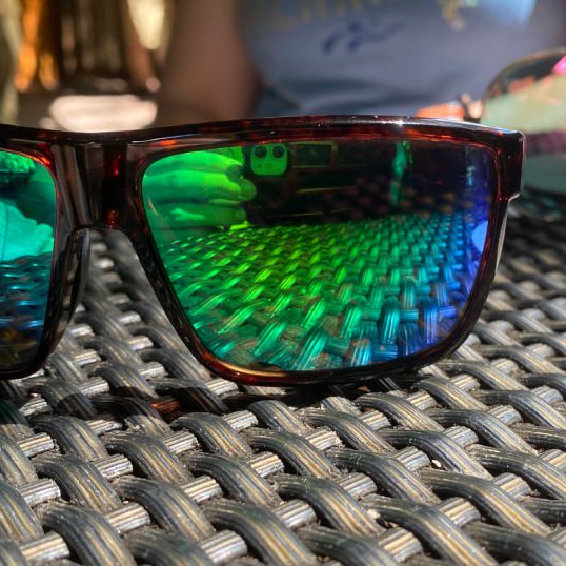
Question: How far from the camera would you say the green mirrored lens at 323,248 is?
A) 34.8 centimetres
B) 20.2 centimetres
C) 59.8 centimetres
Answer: B) 20.2 centimetres

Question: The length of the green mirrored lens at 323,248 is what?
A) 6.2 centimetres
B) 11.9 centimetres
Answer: A) 6.2 centimetres

